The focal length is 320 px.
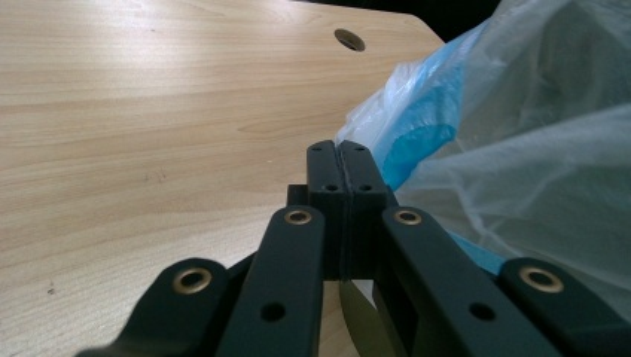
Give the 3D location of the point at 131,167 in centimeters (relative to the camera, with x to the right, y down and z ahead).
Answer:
(-12.1, -0.7, 21.4)

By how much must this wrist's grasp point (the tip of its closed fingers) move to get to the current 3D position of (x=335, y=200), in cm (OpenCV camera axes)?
(-0.5, -0.1, -2.6)

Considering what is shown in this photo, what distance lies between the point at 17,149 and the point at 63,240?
0.223 ft

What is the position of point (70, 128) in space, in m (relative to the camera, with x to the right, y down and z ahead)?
(-0.162, -0.033, 0.212)

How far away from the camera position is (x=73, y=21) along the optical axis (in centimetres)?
26.7

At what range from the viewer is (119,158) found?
0.214m

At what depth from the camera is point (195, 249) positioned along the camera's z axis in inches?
7.85

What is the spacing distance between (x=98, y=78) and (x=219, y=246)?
0.164 m

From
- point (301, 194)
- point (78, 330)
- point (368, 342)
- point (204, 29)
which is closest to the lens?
point (301, 194)

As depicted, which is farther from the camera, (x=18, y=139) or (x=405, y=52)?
(x=405, y=52)

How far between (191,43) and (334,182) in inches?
11.17

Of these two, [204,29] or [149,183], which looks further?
[204,29]

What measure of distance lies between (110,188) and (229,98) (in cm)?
12.8

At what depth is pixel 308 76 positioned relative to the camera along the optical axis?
1.173 ft

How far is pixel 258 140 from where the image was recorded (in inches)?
10.72

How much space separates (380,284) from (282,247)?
0.106 ft

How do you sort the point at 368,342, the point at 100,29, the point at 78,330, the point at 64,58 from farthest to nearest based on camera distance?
the point at 100,29
the point at 64,58
the point at 368,342
the point at 78,330

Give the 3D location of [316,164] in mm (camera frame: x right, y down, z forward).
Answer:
(1, -4, 101)

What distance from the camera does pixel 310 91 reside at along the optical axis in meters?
0.341

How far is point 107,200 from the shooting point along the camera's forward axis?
0.195 metres

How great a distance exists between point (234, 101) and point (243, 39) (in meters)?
0.103

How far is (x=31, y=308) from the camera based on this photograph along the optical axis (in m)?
0.153

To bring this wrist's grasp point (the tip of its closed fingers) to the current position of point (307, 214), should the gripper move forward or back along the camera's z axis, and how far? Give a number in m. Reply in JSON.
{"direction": "back", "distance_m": 0.035}

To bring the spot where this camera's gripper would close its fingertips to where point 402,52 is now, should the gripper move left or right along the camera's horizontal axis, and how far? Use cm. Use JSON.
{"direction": "right", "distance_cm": 12.7}

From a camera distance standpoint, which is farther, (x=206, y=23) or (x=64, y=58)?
(x=206, y=23)

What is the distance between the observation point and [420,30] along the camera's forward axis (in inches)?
23.14

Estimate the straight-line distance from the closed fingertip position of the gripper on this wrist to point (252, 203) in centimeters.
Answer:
13.4
